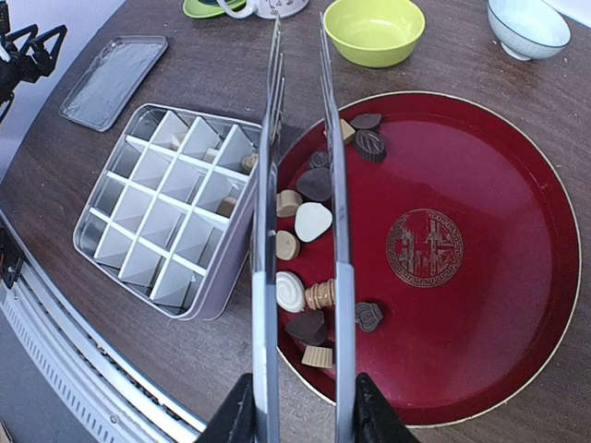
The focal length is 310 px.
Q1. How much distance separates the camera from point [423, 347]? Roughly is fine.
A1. That's 0.23 m.

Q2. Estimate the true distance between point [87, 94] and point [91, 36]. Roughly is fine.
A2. I'd say 0.27 m.

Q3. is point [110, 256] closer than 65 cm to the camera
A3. Yes.

